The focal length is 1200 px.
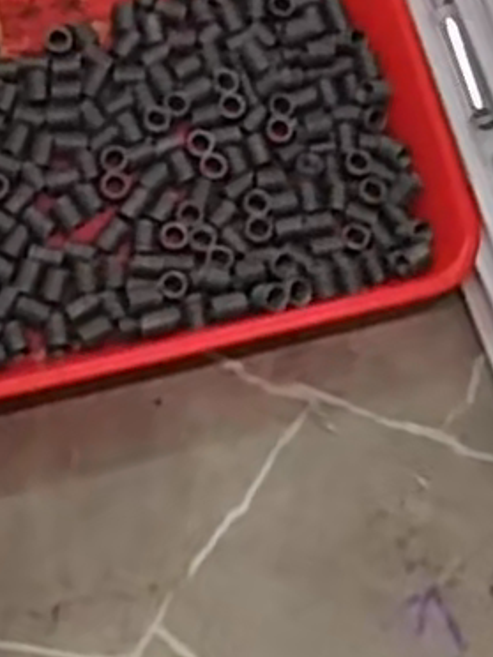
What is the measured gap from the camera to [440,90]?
0.527 m

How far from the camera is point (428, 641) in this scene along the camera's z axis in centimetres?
47.1

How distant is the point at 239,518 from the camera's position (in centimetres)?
48.9

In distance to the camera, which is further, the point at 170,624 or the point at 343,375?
the point at 343,375

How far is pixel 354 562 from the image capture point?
19.02 inches

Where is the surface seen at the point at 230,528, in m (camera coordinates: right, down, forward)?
(-0.007, 0.079, 0.487)

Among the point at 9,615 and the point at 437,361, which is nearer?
the point at 9,615

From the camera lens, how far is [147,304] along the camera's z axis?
508mm

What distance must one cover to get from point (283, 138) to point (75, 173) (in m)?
0.096

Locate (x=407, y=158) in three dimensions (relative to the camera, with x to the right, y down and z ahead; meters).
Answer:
(0.072, -0.077, 0.534)

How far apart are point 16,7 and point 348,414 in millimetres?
241

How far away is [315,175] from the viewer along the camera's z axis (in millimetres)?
538

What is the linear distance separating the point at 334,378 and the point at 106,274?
0.352 ft

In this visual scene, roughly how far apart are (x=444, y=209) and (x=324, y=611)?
17.7 centimetres

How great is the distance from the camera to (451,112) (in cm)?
51.9

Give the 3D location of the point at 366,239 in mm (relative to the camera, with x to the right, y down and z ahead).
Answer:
(53, -40, 531)

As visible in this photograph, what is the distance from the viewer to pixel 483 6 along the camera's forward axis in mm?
501

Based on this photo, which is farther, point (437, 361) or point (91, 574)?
point (437, 361)

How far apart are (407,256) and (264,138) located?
0.084 metres

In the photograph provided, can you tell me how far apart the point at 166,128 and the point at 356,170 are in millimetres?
87

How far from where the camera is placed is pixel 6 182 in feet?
1.697
